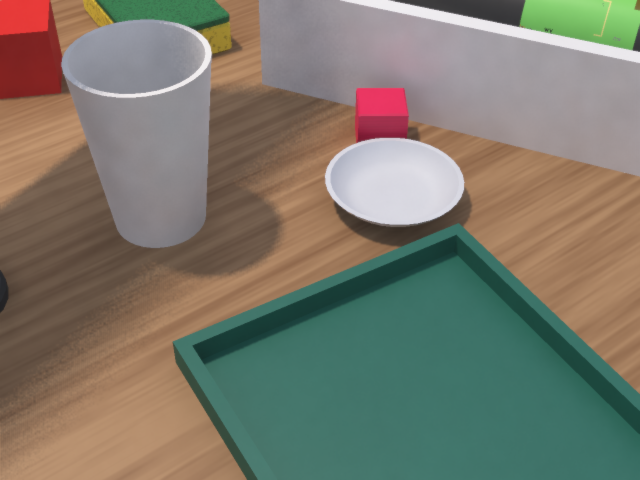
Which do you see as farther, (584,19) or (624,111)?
(584,19)

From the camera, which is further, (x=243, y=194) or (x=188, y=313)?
(x=243, y=194)

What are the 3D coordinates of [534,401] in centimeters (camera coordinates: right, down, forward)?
(10.0, 7.5, 42.1)

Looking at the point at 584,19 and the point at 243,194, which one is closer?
the point at 243,194

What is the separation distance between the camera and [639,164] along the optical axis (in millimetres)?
545

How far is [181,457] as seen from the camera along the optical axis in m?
0.40

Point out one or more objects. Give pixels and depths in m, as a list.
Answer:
- cup (146, 128): 0.436 m

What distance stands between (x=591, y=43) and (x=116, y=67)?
0.880ft

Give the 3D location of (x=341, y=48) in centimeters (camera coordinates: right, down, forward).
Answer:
(1.4, -12.3, 57.8)

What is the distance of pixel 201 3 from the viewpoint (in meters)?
0.65

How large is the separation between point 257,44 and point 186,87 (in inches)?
9.52

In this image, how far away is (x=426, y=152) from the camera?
1.788ft

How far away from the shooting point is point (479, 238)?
0.51 m

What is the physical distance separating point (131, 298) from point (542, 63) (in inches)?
10.67

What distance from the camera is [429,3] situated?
0.64m

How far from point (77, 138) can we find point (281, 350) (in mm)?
224

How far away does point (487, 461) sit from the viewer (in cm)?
39.6

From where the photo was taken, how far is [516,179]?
547mm
